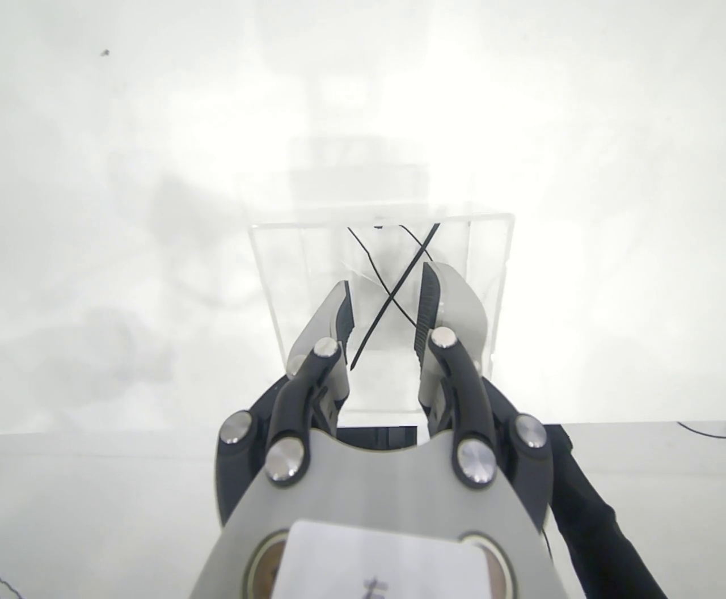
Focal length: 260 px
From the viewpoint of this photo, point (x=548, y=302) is 15 centimeters away.
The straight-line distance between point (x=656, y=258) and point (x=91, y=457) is 232 centimeters.
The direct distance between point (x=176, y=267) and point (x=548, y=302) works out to 22 centimeters.
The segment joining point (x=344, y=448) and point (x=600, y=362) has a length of 18 centimeters.
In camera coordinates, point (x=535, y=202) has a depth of 13 centimeters.
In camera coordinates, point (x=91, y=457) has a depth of 135 centimeters.
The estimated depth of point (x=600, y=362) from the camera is 16 centimeters.
